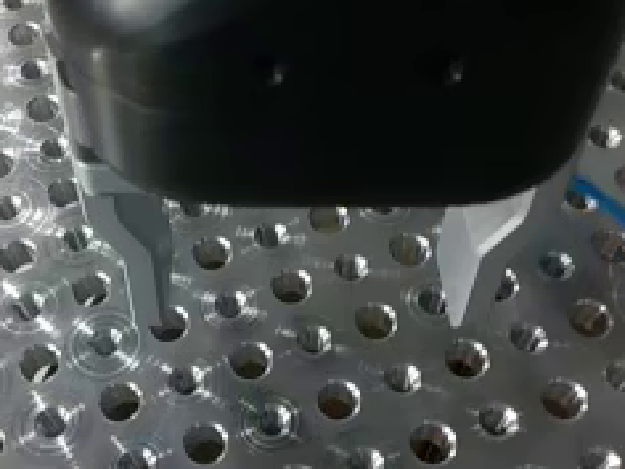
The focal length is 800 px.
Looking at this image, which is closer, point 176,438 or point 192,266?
point 176,438

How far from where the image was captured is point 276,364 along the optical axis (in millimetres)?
169

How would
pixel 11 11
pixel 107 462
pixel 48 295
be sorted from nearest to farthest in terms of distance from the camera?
pixel 107 462, pixel 48 295, pixel 11 11

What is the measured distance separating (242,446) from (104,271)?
5.2 cm

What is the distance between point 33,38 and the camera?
223mm

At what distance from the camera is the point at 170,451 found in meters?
0.158

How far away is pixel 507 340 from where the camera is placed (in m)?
0.173

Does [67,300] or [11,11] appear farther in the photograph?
[11,11]

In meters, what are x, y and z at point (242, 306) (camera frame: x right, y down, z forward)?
(-0.015, 0.016, 0.177)

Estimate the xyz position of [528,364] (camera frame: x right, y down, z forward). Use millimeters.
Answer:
(45, 27, 171)

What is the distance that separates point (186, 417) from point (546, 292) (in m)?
0.083

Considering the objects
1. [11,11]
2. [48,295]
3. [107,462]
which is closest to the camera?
[107,462]

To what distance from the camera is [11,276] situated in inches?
7.06

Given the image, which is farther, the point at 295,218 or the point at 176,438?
the point at 295,218

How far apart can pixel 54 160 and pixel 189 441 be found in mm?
81

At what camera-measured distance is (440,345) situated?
17.3cm

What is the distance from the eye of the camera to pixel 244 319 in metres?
0.175

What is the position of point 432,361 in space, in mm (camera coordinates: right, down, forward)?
(25, 27, 170)

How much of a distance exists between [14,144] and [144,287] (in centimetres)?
6.3

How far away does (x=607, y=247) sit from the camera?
7.41 inches

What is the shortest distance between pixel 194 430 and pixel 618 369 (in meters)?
0.089

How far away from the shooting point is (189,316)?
0.175 meters
